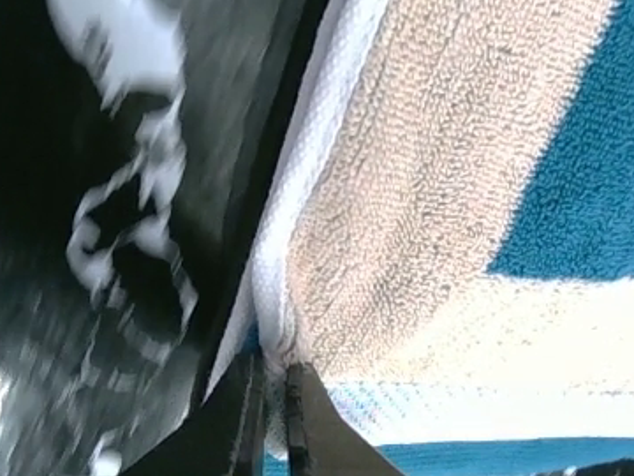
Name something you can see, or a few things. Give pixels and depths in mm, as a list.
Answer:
- towel [548,117]: 148 mm

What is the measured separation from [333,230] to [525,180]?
46mm

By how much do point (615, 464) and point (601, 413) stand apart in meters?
0.071

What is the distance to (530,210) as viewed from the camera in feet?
0.523

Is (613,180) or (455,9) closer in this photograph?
(455,9)

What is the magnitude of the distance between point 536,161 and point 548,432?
9.6 centimetres

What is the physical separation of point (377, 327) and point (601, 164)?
0.063 m

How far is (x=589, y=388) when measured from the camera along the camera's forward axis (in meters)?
0.206

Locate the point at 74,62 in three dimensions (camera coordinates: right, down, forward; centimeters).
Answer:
(-3.7, -2.7, 10.5)

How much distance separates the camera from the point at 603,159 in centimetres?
16.0

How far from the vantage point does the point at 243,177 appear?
12.8 cm

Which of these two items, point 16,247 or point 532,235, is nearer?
point 16,247

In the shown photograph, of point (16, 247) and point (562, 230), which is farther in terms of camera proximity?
point (562, 230)

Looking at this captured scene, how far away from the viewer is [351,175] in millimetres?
136

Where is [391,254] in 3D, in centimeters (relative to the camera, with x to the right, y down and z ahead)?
(1.6, 0.4, 14.9)

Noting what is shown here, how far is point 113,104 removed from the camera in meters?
0.111

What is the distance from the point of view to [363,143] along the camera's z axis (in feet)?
0.438

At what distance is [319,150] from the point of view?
131 mm
